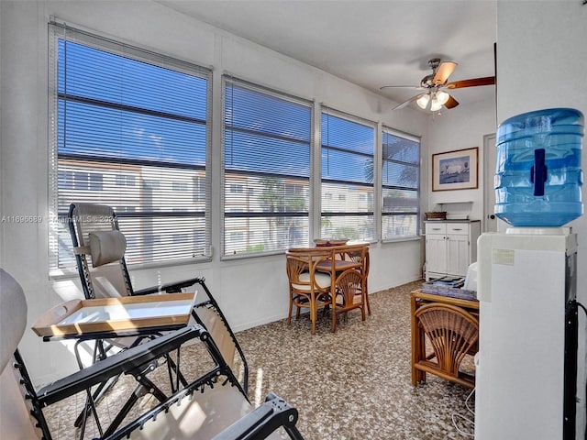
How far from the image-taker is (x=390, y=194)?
16.1 ft

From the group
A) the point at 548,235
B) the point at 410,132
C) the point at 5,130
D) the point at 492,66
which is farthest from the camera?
the point at 410,132

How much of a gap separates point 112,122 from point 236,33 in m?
1.54

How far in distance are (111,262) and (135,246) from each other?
2.13 feet

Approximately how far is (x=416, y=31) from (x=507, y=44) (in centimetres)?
170

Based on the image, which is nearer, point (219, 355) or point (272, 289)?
point (219, 355)

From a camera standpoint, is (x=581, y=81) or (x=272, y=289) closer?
(x=581, y=81)

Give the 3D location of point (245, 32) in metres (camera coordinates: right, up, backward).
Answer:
(-0.48, 1.88, -3.00)

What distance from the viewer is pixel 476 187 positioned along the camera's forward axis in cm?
512

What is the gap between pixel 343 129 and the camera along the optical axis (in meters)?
4.14

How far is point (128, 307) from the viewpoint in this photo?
135cm

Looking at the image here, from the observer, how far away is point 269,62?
130 inches

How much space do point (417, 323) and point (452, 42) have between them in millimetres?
2999

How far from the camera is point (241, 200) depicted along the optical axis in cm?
311

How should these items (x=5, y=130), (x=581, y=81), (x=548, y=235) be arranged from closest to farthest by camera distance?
(x=548, y=235) → (x=581, y=81) → (x=5, y=130)

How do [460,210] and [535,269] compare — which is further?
[460,210]

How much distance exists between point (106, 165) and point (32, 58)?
0.80 m

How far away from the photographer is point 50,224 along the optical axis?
83.2 inches

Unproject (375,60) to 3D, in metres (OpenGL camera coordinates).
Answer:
(0.98, 1.91, -3.58)

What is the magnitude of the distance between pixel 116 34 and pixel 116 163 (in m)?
1.02

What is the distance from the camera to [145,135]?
2512 millimetres

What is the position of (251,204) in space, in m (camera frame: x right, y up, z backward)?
(-0.44, 0.16, -3.20)

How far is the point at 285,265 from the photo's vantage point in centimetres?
348
